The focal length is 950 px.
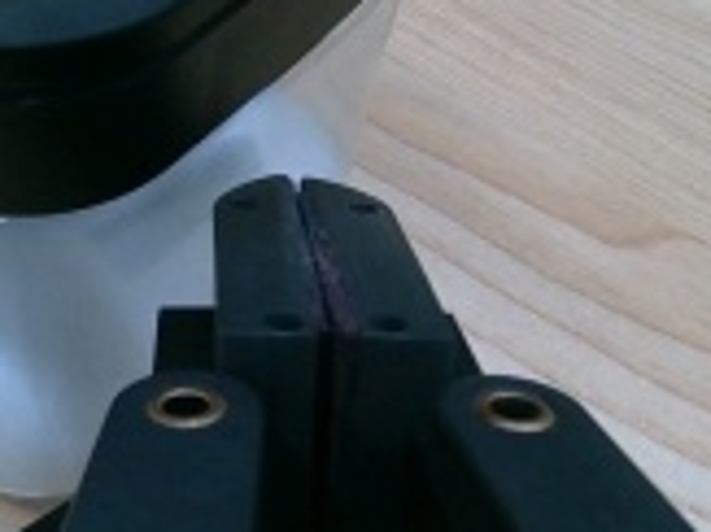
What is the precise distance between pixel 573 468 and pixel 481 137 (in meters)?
0.130

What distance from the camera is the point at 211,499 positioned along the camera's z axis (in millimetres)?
62

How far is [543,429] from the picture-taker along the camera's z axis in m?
0.073

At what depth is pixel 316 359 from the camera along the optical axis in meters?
0.078

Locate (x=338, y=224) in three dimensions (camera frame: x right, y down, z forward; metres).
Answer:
(-0.002, -0.004, 0.096)

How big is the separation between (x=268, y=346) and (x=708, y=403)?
10.8cm

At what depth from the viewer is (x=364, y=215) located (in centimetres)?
9.9

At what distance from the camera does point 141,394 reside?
0.072 meters

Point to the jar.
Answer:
(15, 32)

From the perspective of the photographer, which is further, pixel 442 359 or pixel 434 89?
pixel 434 89

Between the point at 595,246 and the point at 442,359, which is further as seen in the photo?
the point at 595,246

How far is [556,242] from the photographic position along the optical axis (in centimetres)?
17.9

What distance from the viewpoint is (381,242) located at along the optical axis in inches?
3.69

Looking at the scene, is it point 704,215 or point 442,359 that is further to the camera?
point 704,215

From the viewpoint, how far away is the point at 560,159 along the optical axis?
0.192m

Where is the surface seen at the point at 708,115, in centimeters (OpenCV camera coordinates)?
(7.2, -3.2, 20.9)
